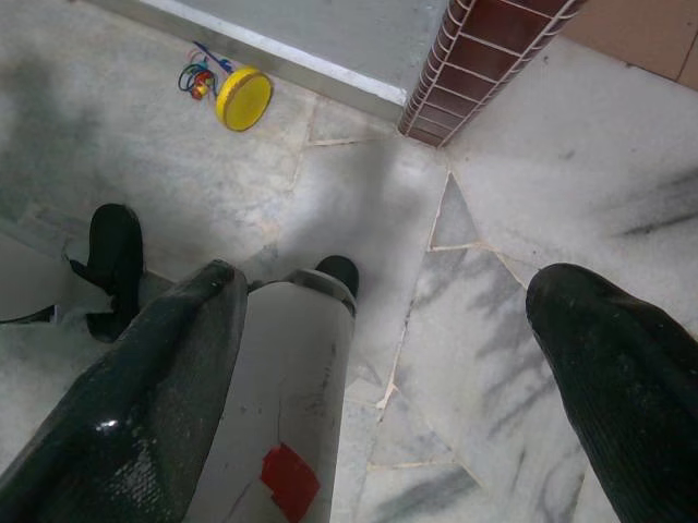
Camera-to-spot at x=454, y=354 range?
Approximately 63.4cm.
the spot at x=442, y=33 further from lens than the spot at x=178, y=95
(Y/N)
N
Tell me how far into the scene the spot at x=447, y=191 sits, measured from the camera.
It's about 62.3cm away.
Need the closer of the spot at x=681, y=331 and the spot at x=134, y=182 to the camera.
It's the spot at x=681, y=331.
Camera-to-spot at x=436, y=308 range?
That's 63.2cm.
